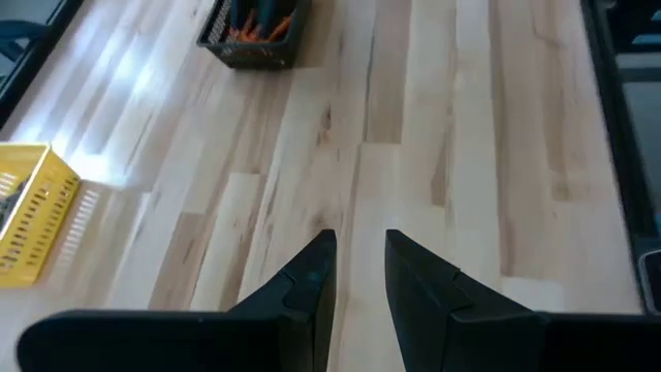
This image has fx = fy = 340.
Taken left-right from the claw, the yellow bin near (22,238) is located 31.7 centimetres left.
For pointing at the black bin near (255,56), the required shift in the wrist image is up.
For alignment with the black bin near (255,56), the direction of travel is left.
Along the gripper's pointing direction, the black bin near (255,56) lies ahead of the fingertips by 31.9 centimetres.
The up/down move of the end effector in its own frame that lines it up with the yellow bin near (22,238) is 10.2 centimetres down.
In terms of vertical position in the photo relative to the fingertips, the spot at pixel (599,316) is further down.
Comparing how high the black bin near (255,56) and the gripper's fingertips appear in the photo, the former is higher.
